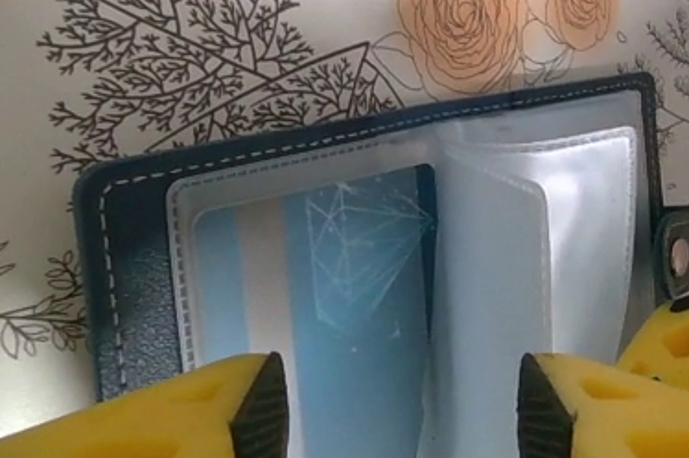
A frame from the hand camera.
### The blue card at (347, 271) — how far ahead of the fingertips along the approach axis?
1.9in more.

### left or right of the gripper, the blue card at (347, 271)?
I'm going with left.

